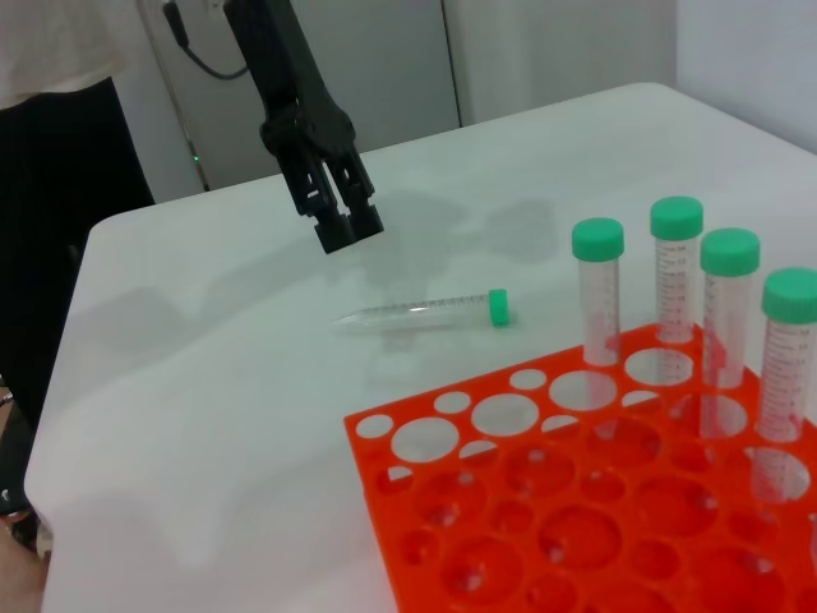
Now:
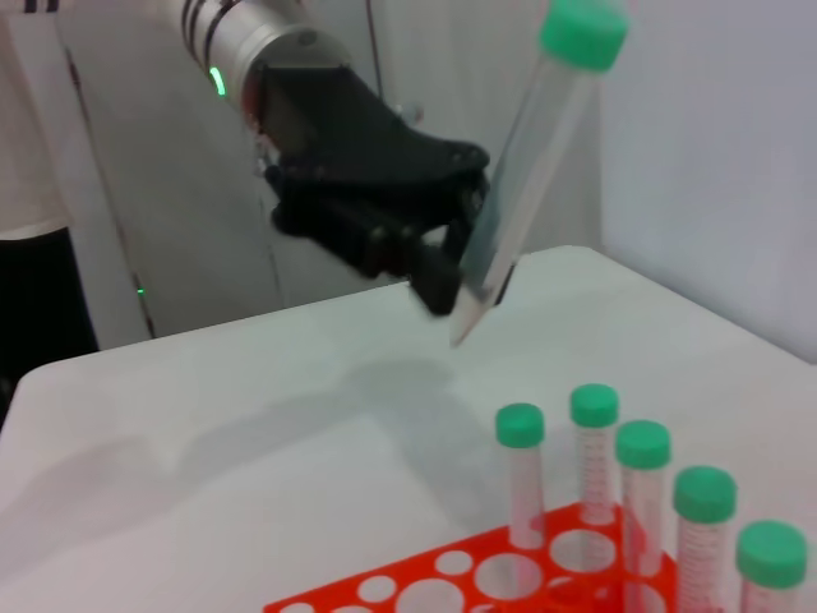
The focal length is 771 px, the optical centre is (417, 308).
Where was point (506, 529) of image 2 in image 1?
[580, 348]
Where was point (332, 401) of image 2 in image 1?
[396, 243]
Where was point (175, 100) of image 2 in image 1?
out of view
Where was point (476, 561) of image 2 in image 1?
[550, 377]
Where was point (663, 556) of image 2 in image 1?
[745, 370]
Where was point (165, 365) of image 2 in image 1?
[229, 213]
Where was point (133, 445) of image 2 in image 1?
[205, 286]
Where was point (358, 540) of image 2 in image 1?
[428, 369]
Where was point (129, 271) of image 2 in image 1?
[184, 136]
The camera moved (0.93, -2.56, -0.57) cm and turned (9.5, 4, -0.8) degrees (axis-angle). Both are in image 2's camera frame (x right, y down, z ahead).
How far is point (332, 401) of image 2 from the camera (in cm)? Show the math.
Same point in image 1: (396, 243)
Lens distortion: small
With the camera's turn undone = (396, 243) rotated by (-9.5, -4, 0.8) degrees = (342, 371)
Parallax in y = 371 - 401 = -30 px
Pixels from centre = 371 - 308 = 63 px
Depth = (focal length * move down - pixels from centre * move ahead) / parallax = (771 * (-2.56) - 63 * (-0.57)) / (-30) = (-1973.76 - (-35.91)) / (-30) = -1937.85 / (-30) = 64.6 cm
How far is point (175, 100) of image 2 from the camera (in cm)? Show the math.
Same point in image 1: out of view, so can't triangulate
Estimated depth ≈ 200.3 cm
